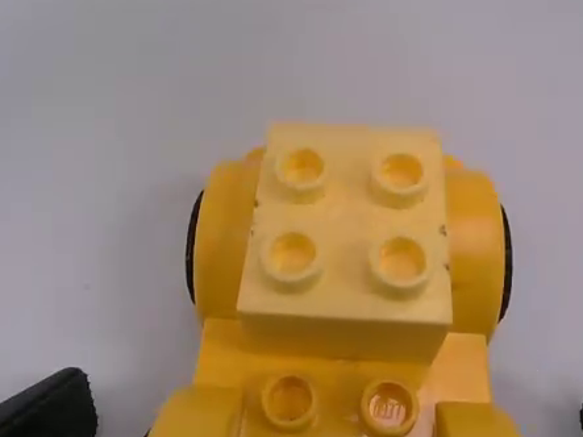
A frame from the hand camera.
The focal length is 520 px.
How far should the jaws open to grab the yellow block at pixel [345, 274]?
Roughly 3.2 centimeters.
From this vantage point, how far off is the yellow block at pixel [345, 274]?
Roughly 8.0 centimeters.
